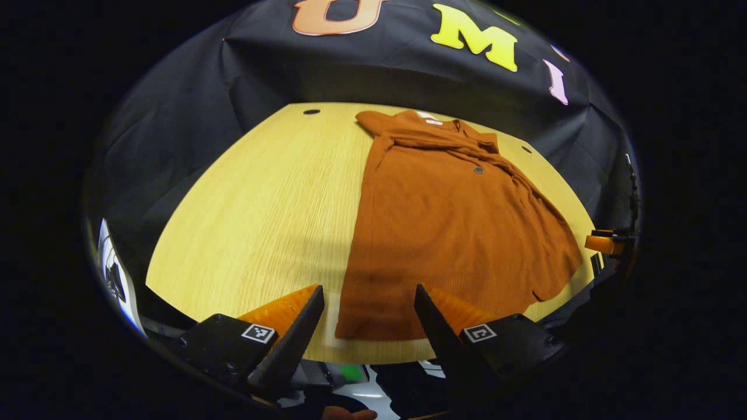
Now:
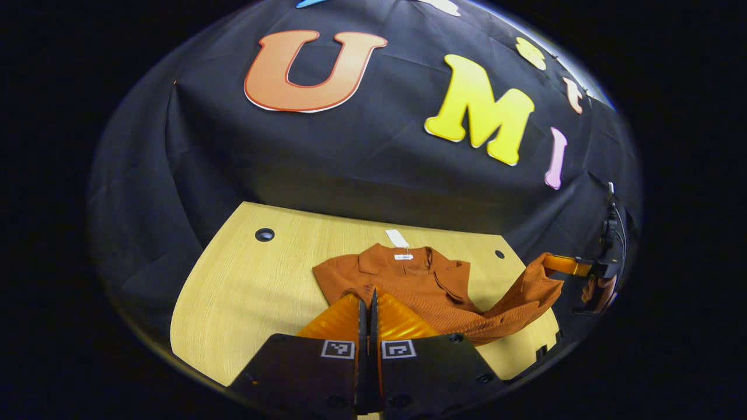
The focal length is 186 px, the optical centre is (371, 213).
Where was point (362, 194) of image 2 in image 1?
[392, 82]
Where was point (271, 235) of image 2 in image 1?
[317, 111]
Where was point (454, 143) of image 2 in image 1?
[457, 49]
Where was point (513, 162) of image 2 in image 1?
[513, 69]
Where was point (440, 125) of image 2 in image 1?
[442, 38]
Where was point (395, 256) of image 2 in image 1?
[427, 121]
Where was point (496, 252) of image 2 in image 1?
[523, 147]
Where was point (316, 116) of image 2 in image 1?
[350, 35]
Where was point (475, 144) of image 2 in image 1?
[474, 52]
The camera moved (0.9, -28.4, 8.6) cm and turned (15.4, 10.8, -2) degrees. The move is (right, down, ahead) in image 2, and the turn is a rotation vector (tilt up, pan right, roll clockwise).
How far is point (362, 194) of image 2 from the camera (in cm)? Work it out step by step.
Same point in image 1: (392, 82)
Lens distortion: too large to triangulate
Depth by eye: about 49.2 cm
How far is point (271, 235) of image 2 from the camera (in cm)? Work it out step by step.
Same point in image 1: (317, 111)
Lens distortion: too large to triangulate
Depth by eye: about 43.0 cm
